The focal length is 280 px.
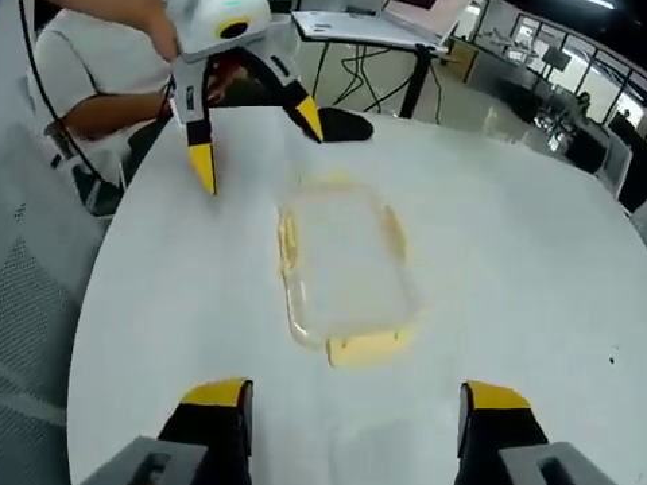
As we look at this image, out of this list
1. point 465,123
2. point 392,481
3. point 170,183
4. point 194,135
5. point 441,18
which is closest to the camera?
point 392,481

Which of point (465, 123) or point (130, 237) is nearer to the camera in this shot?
point (130, 237)

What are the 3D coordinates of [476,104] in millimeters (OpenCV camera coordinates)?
(2092, -1963, 3218)

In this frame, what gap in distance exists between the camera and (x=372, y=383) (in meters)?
0.190

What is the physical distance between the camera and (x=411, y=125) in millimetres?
473

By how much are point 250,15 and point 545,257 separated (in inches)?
17.19

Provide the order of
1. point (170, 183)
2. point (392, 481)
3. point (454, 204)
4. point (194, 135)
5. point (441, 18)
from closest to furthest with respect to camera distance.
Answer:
1. point (392, 481)
2. point (194, 135)
3. point (170, 183)
4. point (454, 204)
5. point (441, 18)

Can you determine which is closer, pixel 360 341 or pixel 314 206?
pixel 360 341

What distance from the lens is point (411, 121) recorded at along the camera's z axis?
1.592ft

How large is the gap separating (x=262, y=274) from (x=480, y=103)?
4.363 metres

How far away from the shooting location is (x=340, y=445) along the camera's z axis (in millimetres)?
158

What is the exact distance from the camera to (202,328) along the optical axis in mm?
201

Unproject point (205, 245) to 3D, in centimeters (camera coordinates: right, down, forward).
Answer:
(-11.0, 0.3, 24.9)

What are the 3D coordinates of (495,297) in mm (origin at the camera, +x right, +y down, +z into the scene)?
(177, 57, 253)

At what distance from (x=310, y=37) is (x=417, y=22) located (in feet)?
0.853

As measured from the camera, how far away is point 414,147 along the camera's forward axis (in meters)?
0.419

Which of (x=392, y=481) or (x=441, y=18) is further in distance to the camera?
(x=441, y=18)

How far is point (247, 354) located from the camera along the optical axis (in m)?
0.193

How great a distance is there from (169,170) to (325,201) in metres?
0.203

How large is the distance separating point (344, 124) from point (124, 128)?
0.540m

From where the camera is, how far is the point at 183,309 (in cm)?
20.8

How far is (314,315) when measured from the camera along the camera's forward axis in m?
0.220

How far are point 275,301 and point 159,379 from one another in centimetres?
11.5
